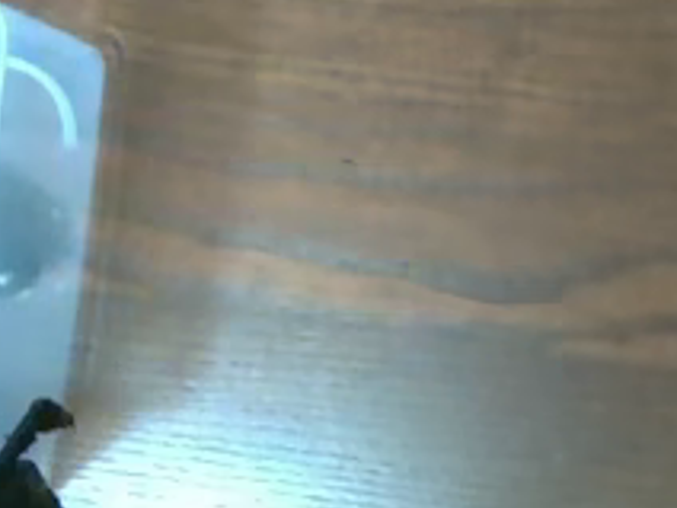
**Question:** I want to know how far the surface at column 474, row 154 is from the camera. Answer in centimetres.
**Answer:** ~35.5 centimetres

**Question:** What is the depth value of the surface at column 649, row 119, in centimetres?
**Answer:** ~34.1 centimetres

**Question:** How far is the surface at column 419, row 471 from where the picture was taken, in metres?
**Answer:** ~0.366 metres

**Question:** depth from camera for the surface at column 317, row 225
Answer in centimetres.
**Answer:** ~36.8 centimetres

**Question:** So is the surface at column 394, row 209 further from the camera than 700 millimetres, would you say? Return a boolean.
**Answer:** false

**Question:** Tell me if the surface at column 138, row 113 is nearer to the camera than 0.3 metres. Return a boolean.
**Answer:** false

